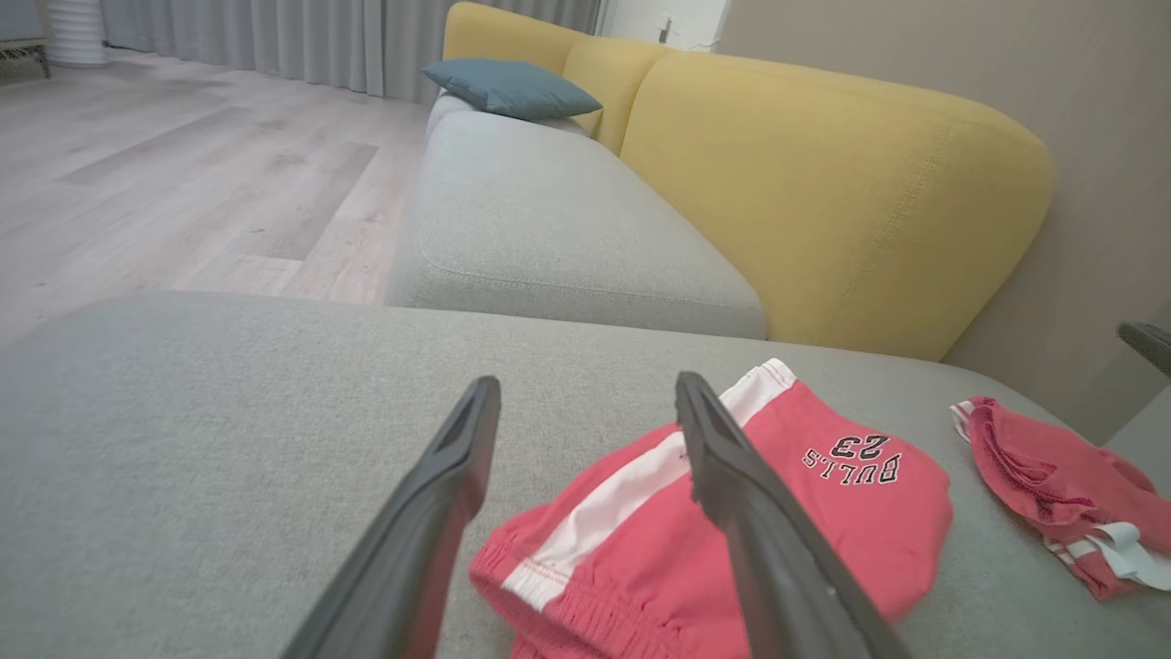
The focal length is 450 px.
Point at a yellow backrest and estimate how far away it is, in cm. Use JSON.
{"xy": [860, 184], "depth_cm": 62.4}
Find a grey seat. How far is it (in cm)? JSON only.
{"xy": [221, 419], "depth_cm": 24.9}
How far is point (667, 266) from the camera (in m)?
0.681
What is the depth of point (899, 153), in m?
0.585
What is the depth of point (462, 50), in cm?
239.4
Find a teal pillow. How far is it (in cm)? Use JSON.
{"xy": [514, 90], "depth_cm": 147.5}
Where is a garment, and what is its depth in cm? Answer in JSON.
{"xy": [604, 568], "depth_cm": 17.4}
